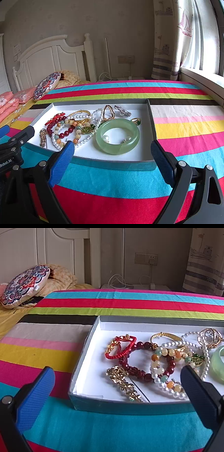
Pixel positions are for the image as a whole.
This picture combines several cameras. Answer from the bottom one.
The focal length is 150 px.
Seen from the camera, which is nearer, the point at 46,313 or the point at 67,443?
the point at 67,443

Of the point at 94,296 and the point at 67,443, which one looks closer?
the point at 67,443

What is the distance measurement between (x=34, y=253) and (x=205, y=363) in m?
1.32

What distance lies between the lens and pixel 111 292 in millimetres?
485

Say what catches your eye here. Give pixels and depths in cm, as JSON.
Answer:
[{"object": "round patterned cushion", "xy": [26, 288], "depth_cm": 70.2}, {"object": "printed curtain", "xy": [217, 236], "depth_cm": 56.1}, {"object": "white headboard", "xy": [29, 244], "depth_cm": 92.3}]

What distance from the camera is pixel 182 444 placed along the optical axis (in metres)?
0.12

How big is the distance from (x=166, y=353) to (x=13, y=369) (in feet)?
0.77

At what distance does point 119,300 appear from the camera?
421 mm

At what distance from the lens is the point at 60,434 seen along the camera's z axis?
0.13m

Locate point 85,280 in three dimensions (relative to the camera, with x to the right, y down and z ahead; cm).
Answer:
(-21.3, -46.5, 110.6)

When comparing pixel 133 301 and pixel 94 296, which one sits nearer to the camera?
pixel 133 301

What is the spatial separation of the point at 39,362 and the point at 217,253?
0.97 metres

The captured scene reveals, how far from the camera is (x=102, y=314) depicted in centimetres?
35.5

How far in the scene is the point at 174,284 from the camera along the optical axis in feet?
3.62

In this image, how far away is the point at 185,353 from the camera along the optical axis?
0.20 metres

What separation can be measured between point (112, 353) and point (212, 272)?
0.86m

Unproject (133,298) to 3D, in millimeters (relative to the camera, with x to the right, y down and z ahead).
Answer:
(64, -122, 437)

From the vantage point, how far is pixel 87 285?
104.5cm
